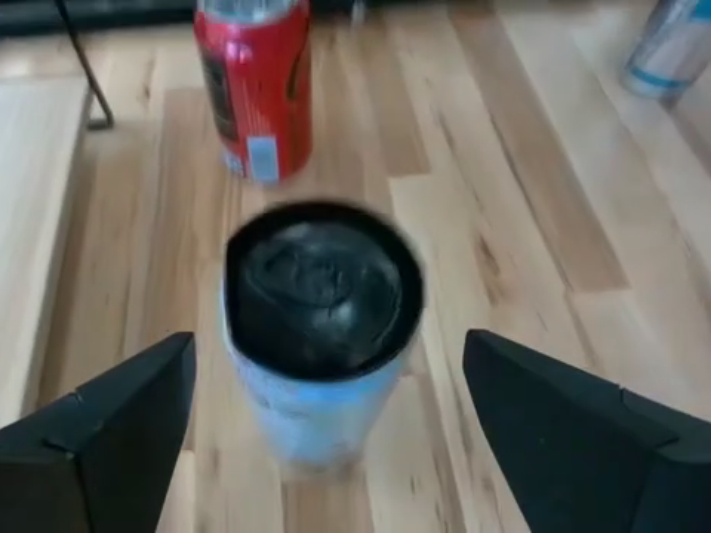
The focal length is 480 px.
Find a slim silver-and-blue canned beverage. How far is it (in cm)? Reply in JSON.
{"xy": [322, 283], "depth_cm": 12.8}
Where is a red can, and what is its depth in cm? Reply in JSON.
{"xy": [252, 31], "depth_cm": 24.5}
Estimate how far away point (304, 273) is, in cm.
13.0
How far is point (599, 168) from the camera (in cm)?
33.6
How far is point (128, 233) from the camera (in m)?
0.327
